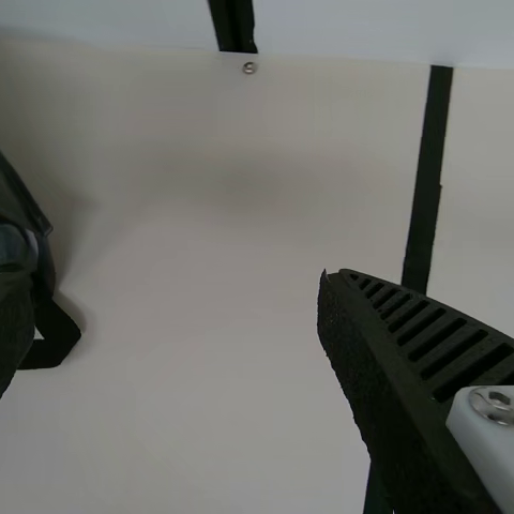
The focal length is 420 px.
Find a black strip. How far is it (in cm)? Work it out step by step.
Pixel: (237, 26)
Opposite edges: (214, 28), (254, 24)
Apparent span = √((254 − 214)² + (28 − 24)²) = 40 px
Actual span ≈ 3.7 cm
Depth = focal length × actual span ÷ apparent span = 420 × 3.7 ÷ 40 = 38.9 cm
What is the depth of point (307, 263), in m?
0.33
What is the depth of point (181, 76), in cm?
41.5
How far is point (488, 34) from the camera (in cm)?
32.3
